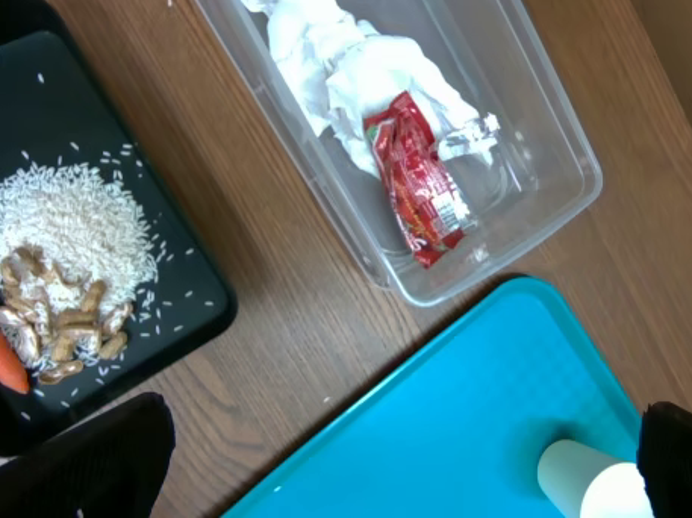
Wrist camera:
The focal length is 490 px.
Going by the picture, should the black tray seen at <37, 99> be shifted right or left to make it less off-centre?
right
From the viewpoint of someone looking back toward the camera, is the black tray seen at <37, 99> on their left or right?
right
